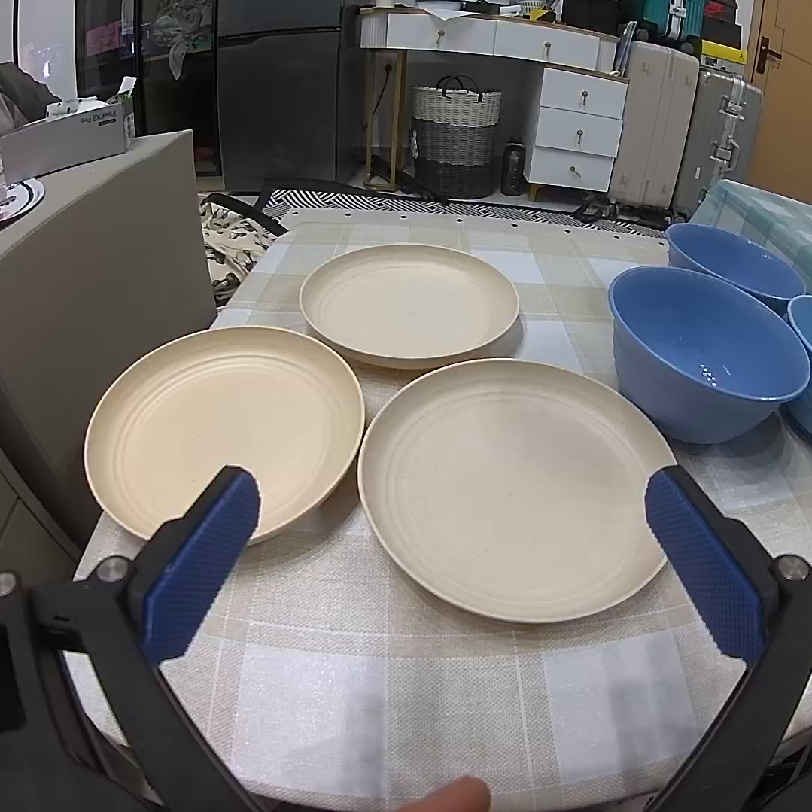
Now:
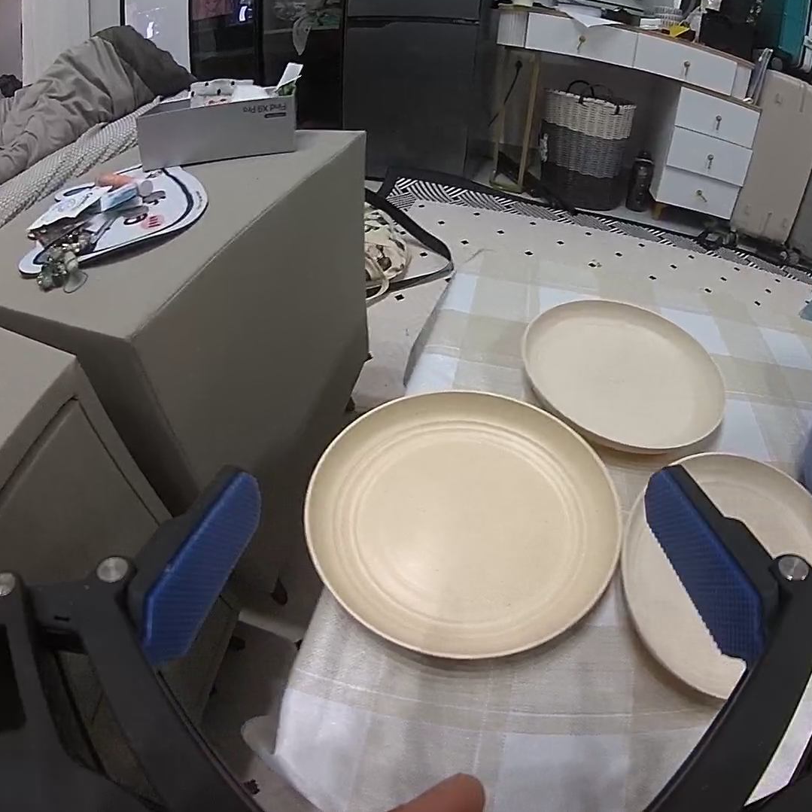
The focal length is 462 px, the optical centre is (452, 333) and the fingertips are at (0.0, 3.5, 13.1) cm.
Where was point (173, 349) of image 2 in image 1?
[3, 309]
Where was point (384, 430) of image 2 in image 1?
[163, 371]
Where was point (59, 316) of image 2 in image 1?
out of view
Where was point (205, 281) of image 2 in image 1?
[25, 250]
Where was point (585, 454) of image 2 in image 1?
[338, 367]
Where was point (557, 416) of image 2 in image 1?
[323, 341]
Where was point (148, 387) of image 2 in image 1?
out of view
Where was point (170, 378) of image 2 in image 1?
[1, 335]
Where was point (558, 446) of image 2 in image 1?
[319, 365]
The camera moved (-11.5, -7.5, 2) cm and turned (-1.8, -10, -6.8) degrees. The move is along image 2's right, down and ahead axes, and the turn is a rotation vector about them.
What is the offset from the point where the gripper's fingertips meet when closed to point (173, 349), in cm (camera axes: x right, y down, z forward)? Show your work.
In image 1: (3, 309)
Lens distortion: too large to triangulate
Estimated depth ~ 24.3 cm
Right of the camera ~ -16.9 cm
Down from the camera ~ 1.0 cm
From the fingertips = (right, down, depth) - fingertips = (-16.9, 1.0, 24.3) - (0.0, 3.5, 13.1) = (-16.9, -2.5, 11.2) cm
Between the fingers? no
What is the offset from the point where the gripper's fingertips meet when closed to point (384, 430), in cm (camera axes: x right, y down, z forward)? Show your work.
In image 1: (163, 371)
Lens distortion: too large to triangulate
Estimated depth ~ 32.7 cm
Right of the camera ~ -4.9 cm
Down from the camera ~ 7.1 cm
From the fingertips = (right, down, depth) - fingertips = (-4.9, 7.1, 32.7) - (0.0, 3.5, 13.1) = (-4.9, 3.6, 19.6) cm
Between the fingers? no
